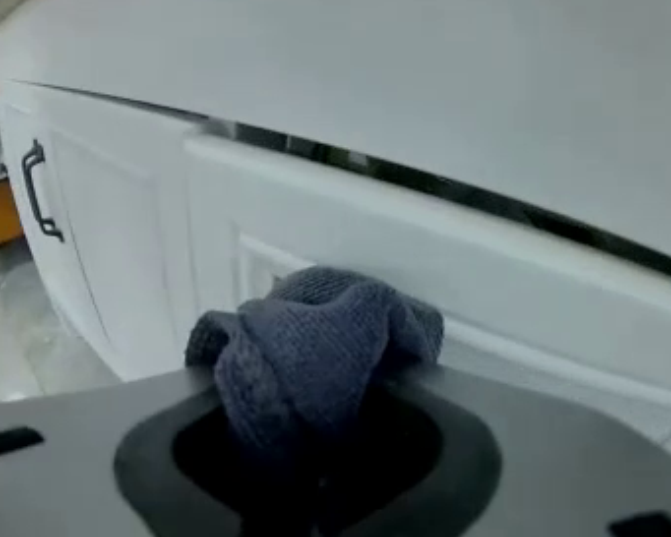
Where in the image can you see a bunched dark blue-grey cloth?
(311,347)

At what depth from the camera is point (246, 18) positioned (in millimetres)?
75

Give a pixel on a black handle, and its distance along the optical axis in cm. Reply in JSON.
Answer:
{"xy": [40, 191], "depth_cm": 26.3}

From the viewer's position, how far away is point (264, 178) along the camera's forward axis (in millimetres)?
102

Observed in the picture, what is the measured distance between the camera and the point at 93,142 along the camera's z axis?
0.513 feet

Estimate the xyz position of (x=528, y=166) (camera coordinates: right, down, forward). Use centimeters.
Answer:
(5.1, -2.5, 6.8)

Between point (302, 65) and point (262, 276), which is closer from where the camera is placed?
point (302, 65)

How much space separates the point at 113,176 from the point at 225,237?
111 mm

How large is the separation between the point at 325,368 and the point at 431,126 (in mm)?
71

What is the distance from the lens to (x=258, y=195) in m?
0.106

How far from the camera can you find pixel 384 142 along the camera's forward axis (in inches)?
3.19

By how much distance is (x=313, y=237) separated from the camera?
0.105 m

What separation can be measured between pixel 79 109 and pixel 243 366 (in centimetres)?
22.0

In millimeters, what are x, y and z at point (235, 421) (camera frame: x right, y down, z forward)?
(-24, 39, 70)

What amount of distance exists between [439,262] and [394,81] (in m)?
0.054

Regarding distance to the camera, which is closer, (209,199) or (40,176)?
(209,199)

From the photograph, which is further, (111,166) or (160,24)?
(111,166)

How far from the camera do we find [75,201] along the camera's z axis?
8.56 inches

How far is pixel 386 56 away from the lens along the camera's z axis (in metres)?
0.068

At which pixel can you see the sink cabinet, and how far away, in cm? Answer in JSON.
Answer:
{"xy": [518, 264], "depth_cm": 7.8}
